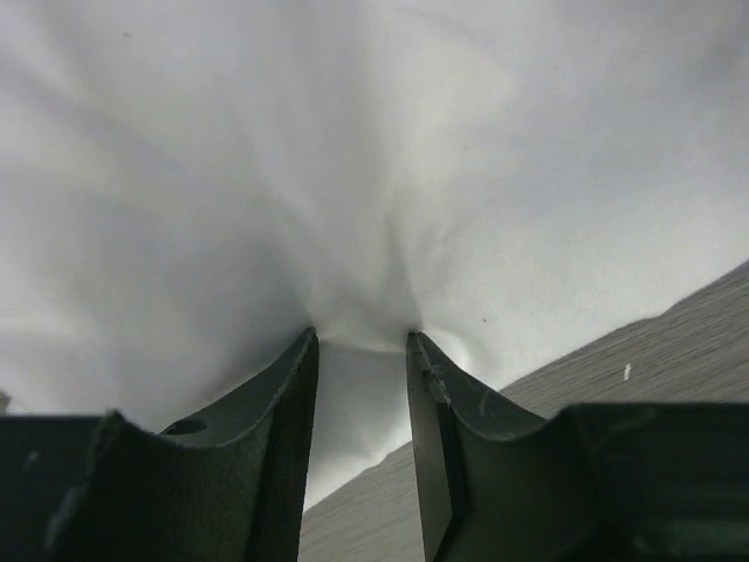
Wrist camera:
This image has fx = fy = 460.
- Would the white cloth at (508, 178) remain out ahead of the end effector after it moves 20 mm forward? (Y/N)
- Y
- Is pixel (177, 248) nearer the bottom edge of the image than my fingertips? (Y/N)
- N
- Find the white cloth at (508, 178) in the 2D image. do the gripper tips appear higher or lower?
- lower
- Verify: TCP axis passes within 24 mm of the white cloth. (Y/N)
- N
